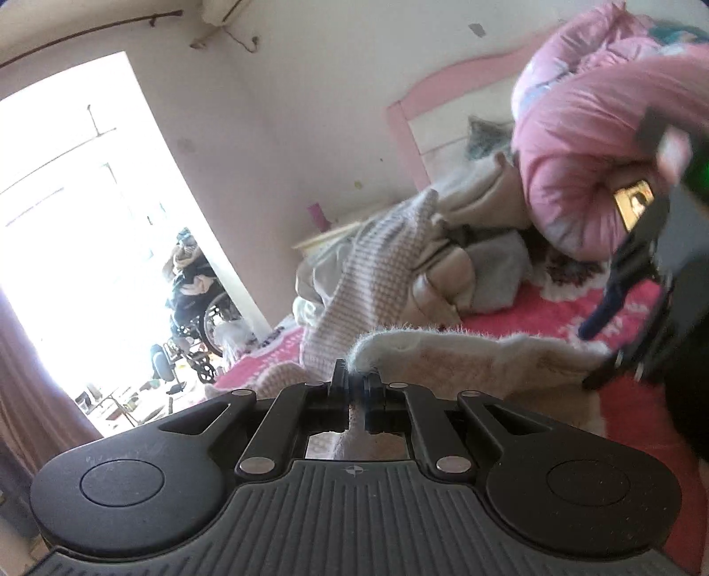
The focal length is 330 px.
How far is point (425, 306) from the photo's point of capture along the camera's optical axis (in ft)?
1.763

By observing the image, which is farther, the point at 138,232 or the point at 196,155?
the point at 138,232

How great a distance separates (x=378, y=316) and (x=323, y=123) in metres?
1.518

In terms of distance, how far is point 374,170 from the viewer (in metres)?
1.705

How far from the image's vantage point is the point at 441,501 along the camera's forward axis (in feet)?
0.167

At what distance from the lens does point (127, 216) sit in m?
2.569

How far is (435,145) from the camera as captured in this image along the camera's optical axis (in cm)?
139.2

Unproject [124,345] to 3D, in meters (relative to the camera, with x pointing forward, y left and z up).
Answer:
(2.412, 2.082, -0.462)

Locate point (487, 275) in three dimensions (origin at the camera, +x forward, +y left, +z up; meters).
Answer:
(0.512, -0.214, 0.031)

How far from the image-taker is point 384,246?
595 millimetres

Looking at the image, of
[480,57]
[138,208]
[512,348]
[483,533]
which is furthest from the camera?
[138,208]

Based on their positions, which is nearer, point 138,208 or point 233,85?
point 233,85

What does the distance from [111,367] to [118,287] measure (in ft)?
2.401

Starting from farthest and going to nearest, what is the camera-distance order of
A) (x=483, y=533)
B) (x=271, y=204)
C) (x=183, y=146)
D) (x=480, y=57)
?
(x=271, y=204)
(x=183, y=146)
(x=480, y=57)
(x=483, y=533)

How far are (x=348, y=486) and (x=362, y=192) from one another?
1876 millimetres

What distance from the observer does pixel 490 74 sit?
1.072m

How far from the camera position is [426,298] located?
1.748 feet

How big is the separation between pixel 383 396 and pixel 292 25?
6.718ft

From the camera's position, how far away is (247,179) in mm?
1768

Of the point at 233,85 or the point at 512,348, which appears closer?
the point at 512,348

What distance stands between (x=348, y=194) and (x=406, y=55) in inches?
34.62

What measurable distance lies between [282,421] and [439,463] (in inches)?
1.59

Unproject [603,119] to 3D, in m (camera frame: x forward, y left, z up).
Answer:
(0.332, -0.362, 0.255)
